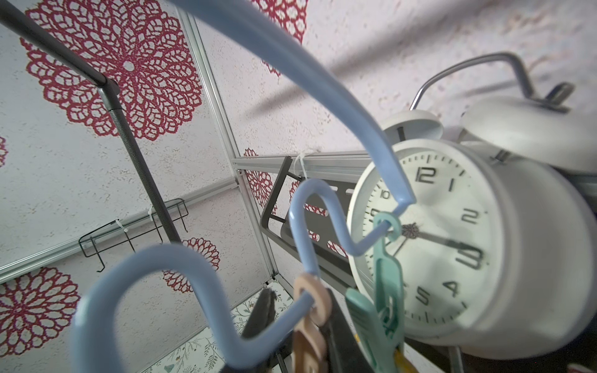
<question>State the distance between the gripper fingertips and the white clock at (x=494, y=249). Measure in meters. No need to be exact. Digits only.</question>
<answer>0.08</answer>
